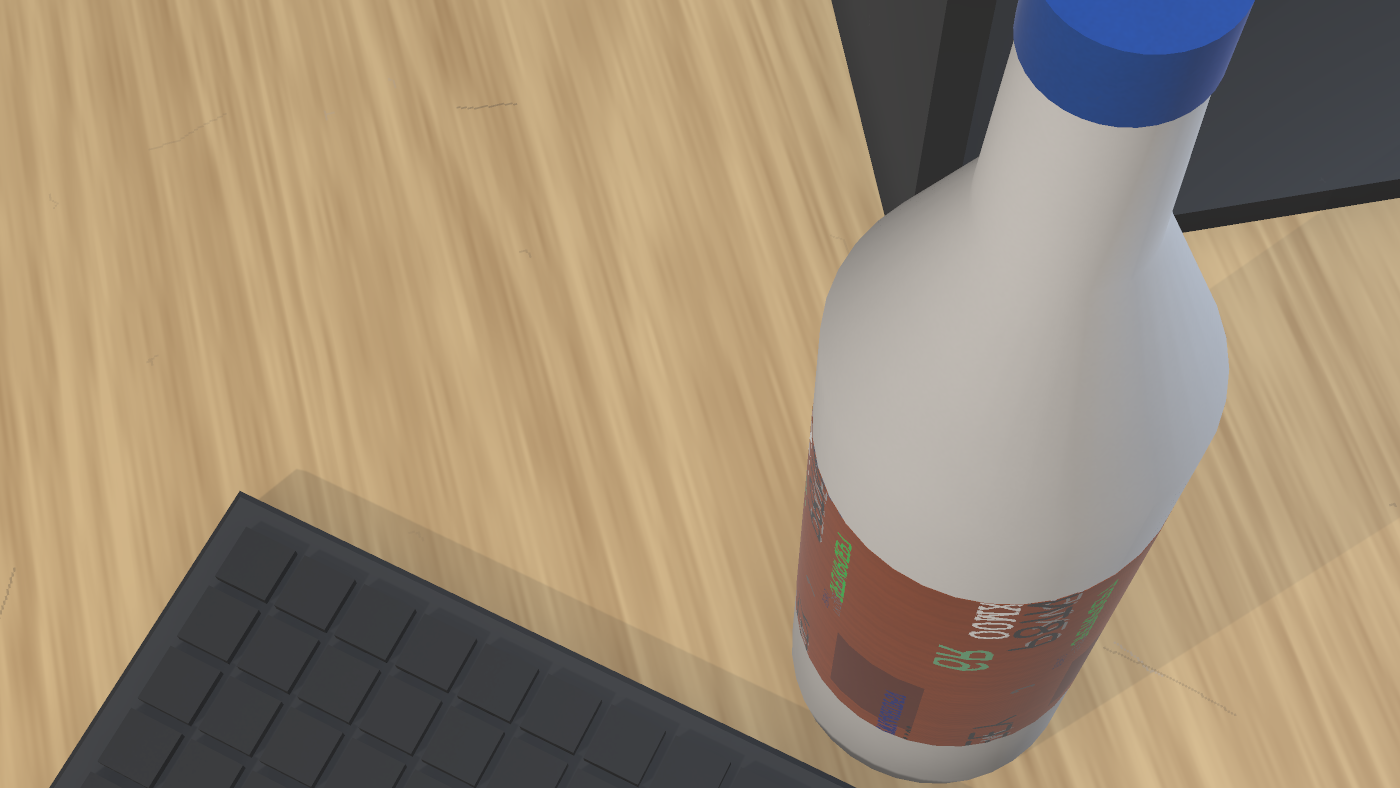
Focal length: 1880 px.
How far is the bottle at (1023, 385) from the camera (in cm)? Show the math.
Real size ≈ 7.4 cm
Edge pixels: (817, 367), (1224, 404)
Size in the image = √((1224 - 817)² + (404 - 367)²) = 409 px
Distance from the camera = focal length × real size / size in the image = 1880 × 7.4 / 409 = 34.0 cm
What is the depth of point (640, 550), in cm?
53.3
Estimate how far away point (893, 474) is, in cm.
33.7
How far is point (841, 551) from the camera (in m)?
0.389
